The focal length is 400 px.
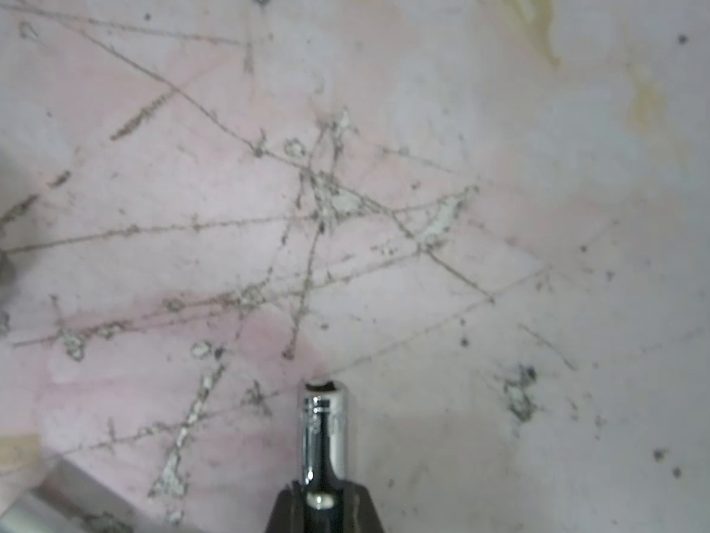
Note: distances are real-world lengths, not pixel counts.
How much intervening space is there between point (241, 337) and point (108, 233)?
0.039 metres

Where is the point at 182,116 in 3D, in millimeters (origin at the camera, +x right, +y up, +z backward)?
(-41, 33, -92)

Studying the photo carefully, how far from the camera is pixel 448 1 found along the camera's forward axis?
0.097m

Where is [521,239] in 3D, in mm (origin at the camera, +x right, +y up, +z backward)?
(39, 6, -102)

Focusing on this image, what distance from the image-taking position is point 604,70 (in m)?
0.102

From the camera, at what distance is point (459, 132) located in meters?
0.099

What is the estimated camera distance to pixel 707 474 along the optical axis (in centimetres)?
10.9

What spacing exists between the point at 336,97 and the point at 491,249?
50 millimetres

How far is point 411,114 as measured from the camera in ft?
0.320

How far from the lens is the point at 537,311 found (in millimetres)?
103

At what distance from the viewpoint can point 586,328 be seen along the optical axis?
0.104 metres

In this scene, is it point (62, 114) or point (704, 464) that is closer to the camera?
point (62, 114)

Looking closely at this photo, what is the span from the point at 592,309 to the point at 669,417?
0.108ft

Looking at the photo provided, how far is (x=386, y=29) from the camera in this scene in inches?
3.78

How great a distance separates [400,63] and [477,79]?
0.019 meters

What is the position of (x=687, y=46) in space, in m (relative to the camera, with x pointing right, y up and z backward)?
(0.077, 0.048, -0.104)

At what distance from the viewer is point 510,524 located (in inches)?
4.12

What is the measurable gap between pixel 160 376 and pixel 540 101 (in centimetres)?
11.0
